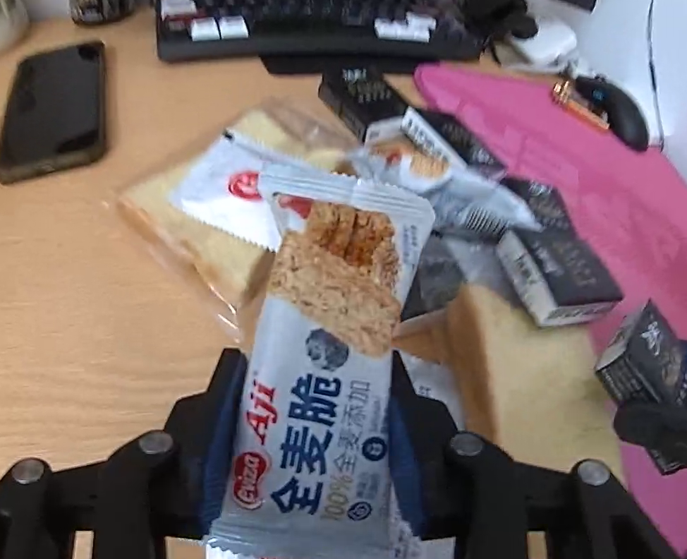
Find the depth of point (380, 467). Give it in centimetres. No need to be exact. Close to 10cm.
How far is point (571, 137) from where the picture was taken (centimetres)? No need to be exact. It's roughly 36cm from the lens.
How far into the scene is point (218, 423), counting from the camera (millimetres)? The camera is 88mm from point (218, 423).
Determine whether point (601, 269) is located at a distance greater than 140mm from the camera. Yep.
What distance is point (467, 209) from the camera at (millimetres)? Depth: 215mm.
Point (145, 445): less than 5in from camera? Yep.
